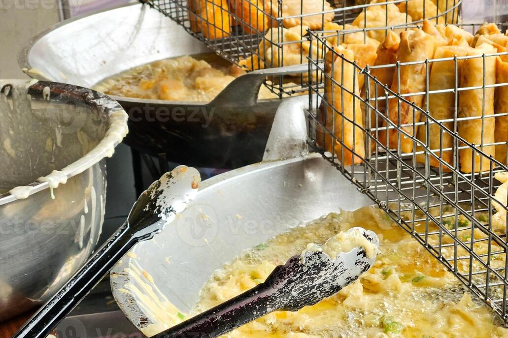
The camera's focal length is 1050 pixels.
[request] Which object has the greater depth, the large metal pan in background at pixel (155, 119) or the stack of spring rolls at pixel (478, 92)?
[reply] the large metal pan in background
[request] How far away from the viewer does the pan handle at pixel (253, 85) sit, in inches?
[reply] 49.2 in
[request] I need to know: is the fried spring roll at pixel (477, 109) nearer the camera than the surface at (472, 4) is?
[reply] yes
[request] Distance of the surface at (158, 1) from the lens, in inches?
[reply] 66.1 in
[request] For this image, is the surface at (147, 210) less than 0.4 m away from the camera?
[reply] no
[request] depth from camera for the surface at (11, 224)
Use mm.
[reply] 910 mm
